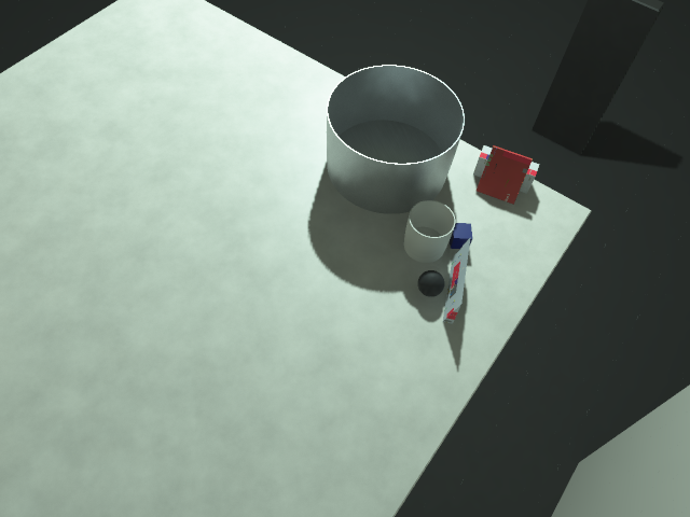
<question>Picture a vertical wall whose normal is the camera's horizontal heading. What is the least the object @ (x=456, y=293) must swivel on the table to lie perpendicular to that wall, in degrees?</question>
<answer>8°</answer>
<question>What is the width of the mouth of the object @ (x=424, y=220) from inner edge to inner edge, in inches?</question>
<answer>3 in</answer>
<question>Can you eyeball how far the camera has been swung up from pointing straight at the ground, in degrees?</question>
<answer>33°</answer>
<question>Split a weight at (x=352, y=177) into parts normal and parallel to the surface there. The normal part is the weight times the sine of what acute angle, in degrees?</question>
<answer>2°</answer>
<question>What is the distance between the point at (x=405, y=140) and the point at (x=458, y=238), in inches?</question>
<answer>10 in</answer>
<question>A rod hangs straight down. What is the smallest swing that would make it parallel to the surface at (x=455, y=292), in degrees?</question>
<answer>14°</answer>
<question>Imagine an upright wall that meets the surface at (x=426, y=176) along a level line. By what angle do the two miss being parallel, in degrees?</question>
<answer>1°</answer>
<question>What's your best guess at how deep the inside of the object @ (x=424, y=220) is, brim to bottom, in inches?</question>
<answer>3 in</answer>
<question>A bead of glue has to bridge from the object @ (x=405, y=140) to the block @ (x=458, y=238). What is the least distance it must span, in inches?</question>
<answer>3 in</answer>
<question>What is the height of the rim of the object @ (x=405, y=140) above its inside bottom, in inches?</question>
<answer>5 in</answer>
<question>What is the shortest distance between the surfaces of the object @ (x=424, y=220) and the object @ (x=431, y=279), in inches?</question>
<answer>1 in</answer>
